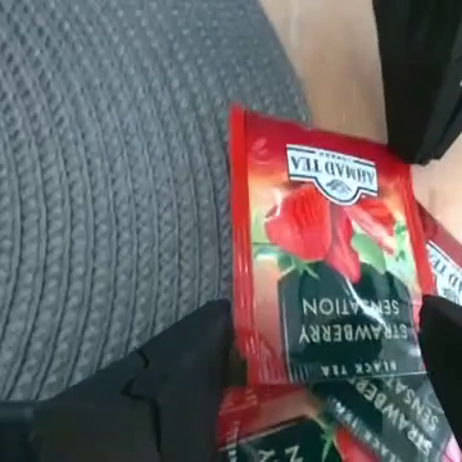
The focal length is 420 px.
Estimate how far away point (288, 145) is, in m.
0.12
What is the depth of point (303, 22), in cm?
15.0
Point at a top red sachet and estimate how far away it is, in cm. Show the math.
Pixel: (333, 270)
Edge pixels: (329, 134), (334, 379)
Span in the image = √((334 − 329)² + (379 − 134)²) = 245 px
Actual span ≈ 7.2 cm
Distance = focal length × actual span ÷ span in the image = 420 × 7.2 ÷ 245 = 12.3 cm
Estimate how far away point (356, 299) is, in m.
0.12
